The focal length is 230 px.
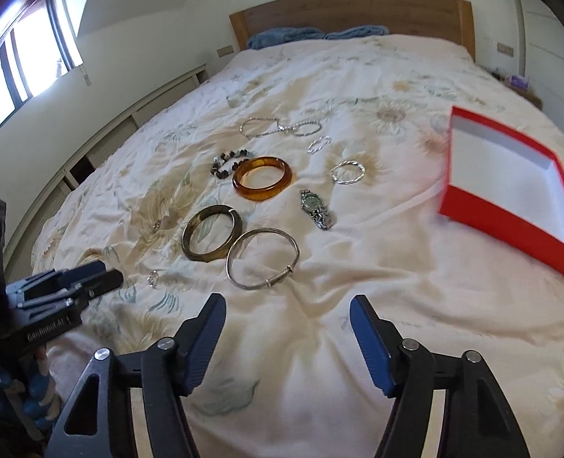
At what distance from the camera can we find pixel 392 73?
20.45 inches

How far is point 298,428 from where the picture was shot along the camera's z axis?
108mm

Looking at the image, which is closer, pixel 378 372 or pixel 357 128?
pixel 378 372

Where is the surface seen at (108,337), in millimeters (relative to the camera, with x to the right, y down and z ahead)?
(-176, 107, 166)

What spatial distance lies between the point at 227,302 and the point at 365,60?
929mm

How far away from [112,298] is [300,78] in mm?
632

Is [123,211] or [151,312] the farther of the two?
[123,211]

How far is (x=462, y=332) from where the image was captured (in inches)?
4.55

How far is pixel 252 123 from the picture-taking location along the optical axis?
407 mm

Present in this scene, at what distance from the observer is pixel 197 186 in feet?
1.097

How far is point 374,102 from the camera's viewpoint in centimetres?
37.4

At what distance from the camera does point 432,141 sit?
26.0 centimetres

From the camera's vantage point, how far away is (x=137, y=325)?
0.174 meters

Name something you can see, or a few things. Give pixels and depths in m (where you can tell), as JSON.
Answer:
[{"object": "watch", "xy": [316, 209], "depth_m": 0.242}, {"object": "thin silver bangle", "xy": [262, 258]}, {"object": "open red box", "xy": [508, 230]}]

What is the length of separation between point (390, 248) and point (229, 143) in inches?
12.61

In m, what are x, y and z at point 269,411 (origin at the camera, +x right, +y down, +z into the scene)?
(-0.009, 0.121, 0.120)

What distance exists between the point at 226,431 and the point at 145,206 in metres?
0.311

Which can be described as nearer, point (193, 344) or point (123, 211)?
point (193, 344)
